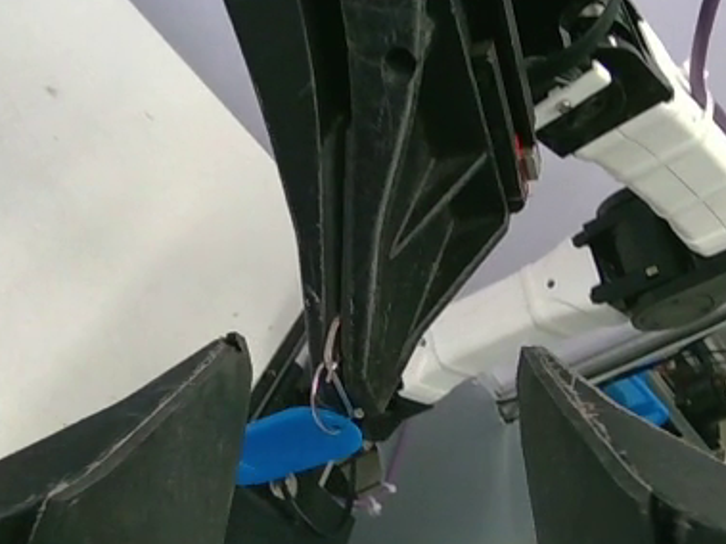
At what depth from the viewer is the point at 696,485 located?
0.077m

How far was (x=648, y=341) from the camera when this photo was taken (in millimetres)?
885

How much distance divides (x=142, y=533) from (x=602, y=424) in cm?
6.0

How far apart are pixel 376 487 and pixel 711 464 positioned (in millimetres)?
703

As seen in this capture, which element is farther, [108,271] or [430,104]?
[108,271]

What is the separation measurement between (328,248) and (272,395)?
1.823 ft

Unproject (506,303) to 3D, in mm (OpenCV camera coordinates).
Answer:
(111, 24, 577)

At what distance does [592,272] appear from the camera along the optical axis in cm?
53.1

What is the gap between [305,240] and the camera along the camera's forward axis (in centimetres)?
18.3

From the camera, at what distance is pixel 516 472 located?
96.3 centimetres

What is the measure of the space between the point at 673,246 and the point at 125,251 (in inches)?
17.95

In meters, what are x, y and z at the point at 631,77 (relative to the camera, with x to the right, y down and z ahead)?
(0.115, -0.083, 0.315)

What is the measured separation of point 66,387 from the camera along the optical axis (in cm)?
58.0

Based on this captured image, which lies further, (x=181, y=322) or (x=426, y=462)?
(x=426, y=462)

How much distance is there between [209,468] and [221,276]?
0.636 metres

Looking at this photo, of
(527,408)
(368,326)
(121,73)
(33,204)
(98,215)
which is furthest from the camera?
(121,73)

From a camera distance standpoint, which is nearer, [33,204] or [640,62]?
[640,62]

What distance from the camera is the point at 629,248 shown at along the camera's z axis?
50.8 centimetres

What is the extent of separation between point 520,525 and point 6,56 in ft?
2.478

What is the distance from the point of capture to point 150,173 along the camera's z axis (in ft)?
2.428

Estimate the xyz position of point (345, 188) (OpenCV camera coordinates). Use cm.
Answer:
(-0.4, -2.0, 18.4)

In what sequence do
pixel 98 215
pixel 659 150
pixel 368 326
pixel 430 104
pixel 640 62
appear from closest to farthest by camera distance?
1. pixel 368 326
2. pixel 430 104
3. pixel 640 62
4. pixel 659 150
5. pixel 98 215

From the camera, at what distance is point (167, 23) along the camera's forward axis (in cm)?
88.3
